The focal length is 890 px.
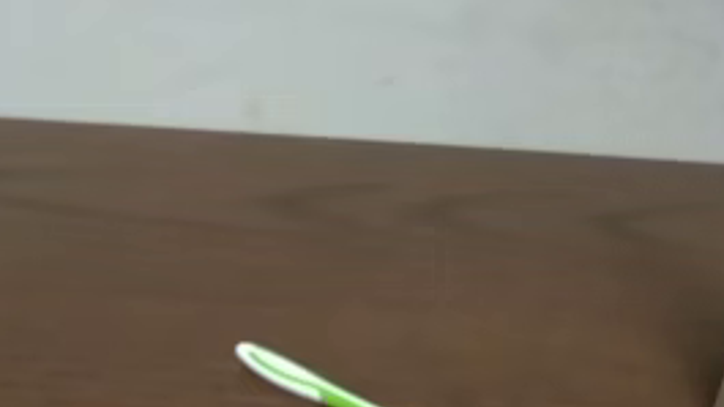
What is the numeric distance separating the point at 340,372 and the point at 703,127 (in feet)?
1.174

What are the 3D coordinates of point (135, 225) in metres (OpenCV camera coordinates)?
(-0.125, 0.013, 0.502)

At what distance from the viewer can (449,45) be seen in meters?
0.589

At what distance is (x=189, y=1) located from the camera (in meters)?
0.579

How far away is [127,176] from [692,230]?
34.7 centimetres

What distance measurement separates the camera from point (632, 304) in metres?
0.457

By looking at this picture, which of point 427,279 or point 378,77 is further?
point 378,77

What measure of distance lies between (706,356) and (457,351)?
123mm

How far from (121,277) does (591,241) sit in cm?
26.3

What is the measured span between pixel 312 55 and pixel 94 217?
0.592 feet

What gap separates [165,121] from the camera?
618 mm

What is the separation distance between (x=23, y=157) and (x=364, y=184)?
212mm

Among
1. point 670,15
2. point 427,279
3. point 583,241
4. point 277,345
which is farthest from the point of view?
point 670,15

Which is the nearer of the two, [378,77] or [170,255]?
[170,255]

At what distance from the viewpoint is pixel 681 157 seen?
0.627 meters

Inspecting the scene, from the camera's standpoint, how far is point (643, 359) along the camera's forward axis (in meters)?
0.415

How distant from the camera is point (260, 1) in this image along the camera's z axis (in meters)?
0.578

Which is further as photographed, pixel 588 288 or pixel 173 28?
pixel 173 28

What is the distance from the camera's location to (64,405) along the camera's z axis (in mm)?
367

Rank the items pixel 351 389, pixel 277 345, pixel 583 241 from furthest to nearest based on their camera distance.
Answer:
pixel 583 241, pixel 277 345, pixel 351 389

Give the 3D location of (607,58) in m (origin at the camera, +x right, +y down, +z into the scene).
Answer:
(0.165, -0.096, 0.593)

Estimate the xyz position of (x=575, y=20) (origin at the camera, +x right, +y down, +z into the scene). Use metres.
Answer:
(0.139, -0.118, 0.580)

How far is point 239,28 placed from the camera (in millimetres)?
587
